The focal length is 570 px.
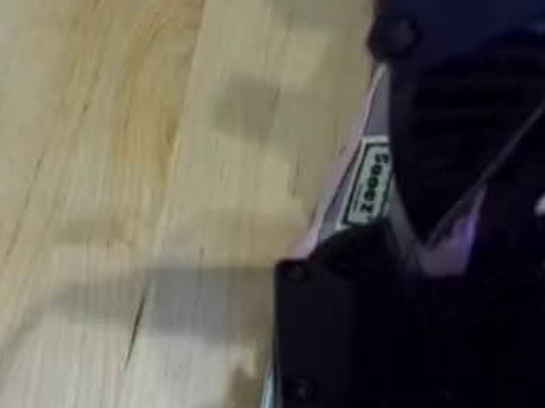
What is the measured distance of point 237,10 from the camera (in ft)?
0.98

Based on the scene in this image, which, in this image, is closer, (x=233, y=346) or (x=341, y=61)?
(x=233, y=346)

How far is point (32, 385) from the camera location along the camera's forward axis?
24.7 centimetres

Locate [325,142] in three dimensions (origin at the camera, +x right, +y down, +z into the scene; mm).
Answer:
(26, -30, 280)

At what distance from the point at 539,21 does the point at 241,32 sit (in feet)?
0.69

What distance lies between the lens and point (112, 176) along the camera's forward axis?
0.897 feet

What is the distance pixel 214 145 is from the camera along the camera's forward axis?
0.915ft

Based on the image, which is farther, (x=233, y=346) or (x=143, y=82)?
(x=143, y=82)

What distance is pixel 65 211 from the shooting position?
0.27 metres

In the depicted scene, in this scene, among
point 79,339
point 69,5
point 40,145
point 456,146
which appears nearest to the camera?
point 456,146

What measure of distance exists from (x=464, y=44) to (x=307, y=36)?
19.6cm

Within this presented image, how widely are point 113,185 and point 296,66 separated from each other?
0.11 metres

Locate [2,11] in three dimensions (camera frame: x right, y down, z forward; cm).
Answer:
(-14.2, -10.1, 29.8)

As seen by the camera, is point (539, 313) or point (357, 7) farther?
point (357, 7)

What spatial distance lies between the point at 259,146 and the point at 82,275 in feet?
0.34

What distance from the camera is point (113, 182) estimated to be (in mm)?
273

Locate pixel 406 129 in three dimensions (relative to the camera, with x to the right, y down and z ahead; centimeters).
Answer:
(3.0, -1.7, 12.7)

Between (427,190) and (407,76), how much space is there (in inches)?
2.16

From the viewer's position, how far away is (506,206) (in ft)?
0.46

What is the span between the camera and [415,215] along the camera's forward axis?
172 millimetres

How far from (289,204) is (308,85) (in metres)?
0.06

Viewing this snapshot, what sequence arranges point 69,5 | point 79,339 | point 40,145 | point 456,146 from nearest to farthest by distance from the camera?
point 456,146
point 79,339
point 40,145
point 69,5

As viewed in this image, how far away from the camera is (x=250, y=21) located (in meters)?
0.30
